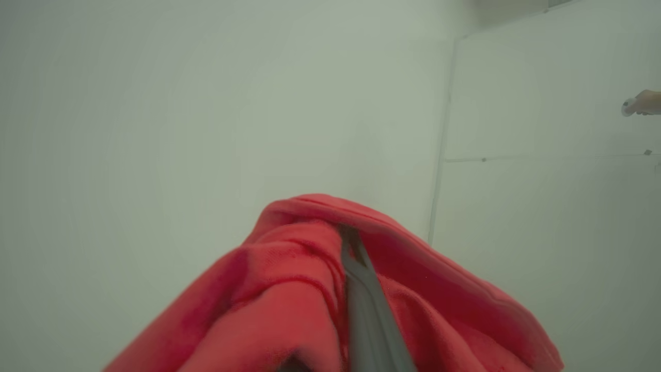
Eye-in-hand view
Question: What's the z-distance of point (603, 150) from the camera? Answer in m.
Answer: 0.732 metres

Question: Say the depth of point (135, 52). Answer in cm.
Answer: 35.2 centimetres

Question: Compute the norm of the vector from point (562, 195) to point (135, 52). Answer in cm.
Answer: 111.8 centimetres

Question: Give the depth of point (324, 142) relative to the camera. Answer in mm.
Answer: 648 millimetres

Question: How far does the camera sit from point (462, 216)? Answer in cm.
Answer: 101.6 centimetres

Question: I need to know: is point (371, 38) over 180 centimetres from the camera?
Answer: no

